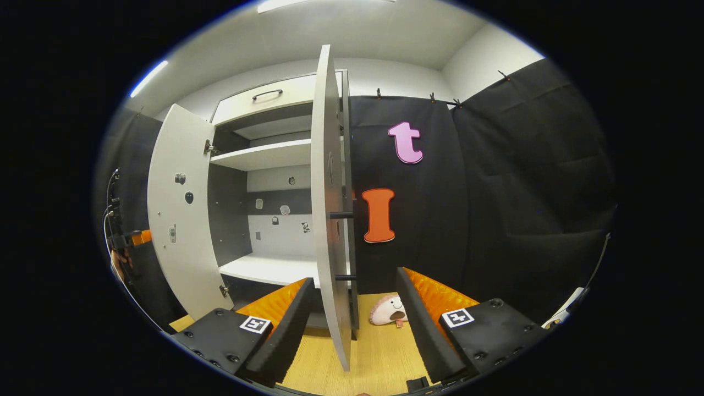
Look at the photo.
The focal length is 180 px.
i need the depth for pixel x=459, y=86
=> Approximately 116.2 cm.
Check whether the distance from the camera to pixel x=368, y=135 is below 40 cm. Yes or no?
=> No.
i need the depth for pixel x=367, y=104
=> Approximately 95.0 cm.
